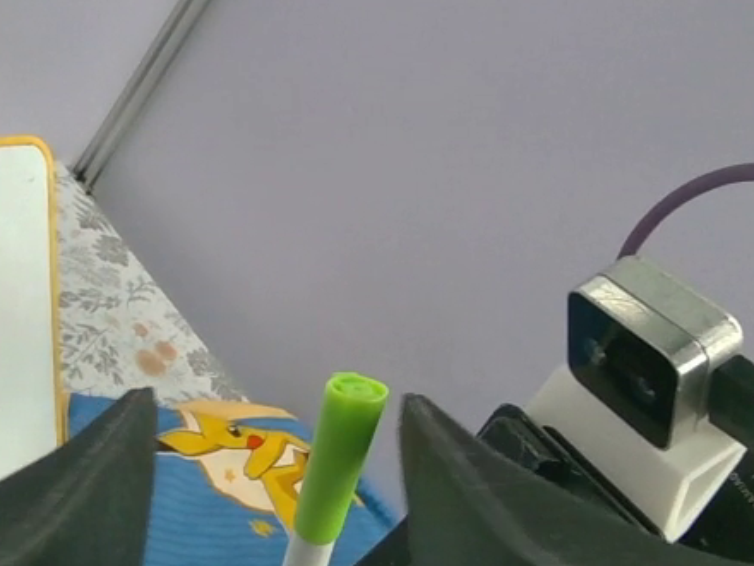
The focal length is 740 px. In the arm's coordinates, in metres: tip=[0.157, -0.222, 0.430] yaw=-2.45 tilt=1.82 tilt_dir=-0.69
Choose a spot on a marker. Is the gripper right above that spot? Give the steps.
Marker: pixel (352, 407)
Spot straight below the gripper: (282, 409)
Gap right in the picture: about 0.007 m
Gap up in the picture: about -0.006 m
Picture right, in the arm's axes = (cos(yaw), sin(yaw)) = (cos(-2.45), sin(-2.45)) = (-0.770, -0.638)
Picture up, in the arm's axes = (-sin(yaw), cos(yaw)) = (0.638, -0.770)
Move = gap right * picture right + gap up * picture up = 0.007 * (-0.770, -0.638) + (-0.006) * (0.638, -0.770) = (-0.009, 0.000) m
New position = tip + move = (0.157, -0.222) + (-0.009, 0.000) = (0.148, -0.222) m
Distance to move = sqrt((-0.009)^2 + 0.000^2) = 0.009 m
Lined up (within 0.02 m)? 0.009 < 0.02, so yes
